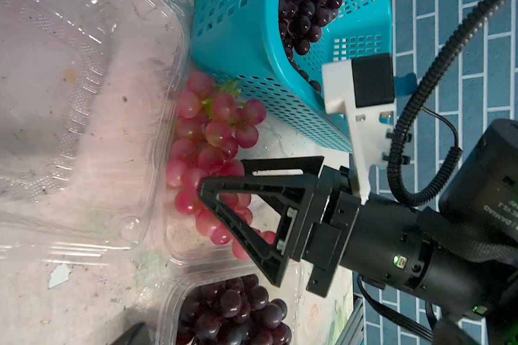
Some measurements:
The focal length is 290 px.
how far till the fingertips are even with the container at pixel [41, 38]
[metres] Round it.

About 0.10 metres

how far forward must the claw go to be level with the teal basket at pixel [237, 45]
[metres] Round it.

About 0.14 metres

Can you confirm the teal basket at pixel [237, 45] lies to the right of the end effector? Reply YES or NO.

NO

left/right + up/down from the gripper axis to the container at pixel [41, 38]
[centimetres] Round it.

Left: 13 centimetres / up: 7 centimetres

